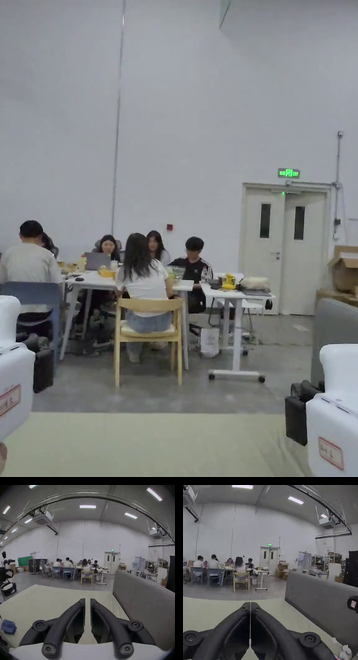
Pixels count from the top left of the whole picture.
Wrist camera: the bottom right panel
Can you tell how far the pale green tabletop at pixel (187, 619) is from the camera?
a) 0.15 m
b) 0.28 m
c) 0.53 m
Answer: c
Could you estimate how far the point at (242, 509) is from the camera?
a) 5.04 m
b) 7.58 m
Answer: a
Checking: how far is the point at (202, 574) from the pale green tabletop at pixel (187, 619)?
a) 1.42 m
b) 2.80 m
Answer: b
Which of the point at (257, 569) and the point at (303, 507) is at the front, depth-wise?
a) the point at (303, 507)
b) the point at (257, 569)
Answer: b
which one closer to camera, the point at (233, 522) or the point at (193, 593)?
a) the point at (233, 522)
b) the point at (193, 593)
Answer: b
ok so the point at (296, 544) and the point at (202, 574), which one is further away from the camera in this shot
a) the point at (296, 544)
b) the point at (202, 574)
Answer: a
Distance from the point at (296, 544) to the point at (242, 509)?
a) 5.39 m
b) 2.86 m
c) 0.80 m
d) 1.52 m
Answer: a
